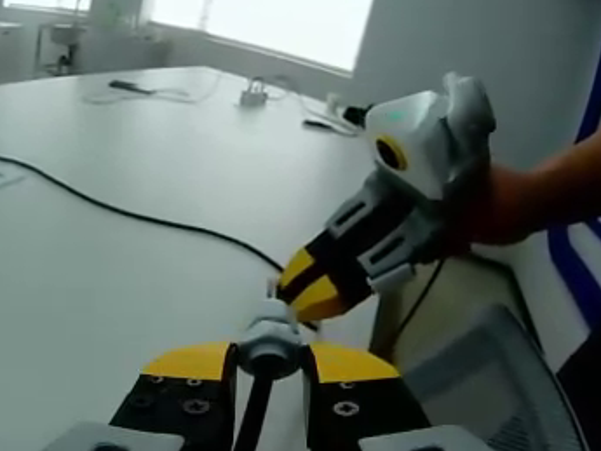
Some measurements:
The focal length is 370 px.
measured depth of the point at (417, 324)	178 cm
depth to the point at (81, 399)	25 cm
spatial distance the point at (81, 399) to the point at (138, 152)	57 cm
camera depth of the point at (216, 94)	142 cm
the point at (573, 126) depth from viewpoint	185 cm
the point at (138, 152) distance from viewpoint	70 cm
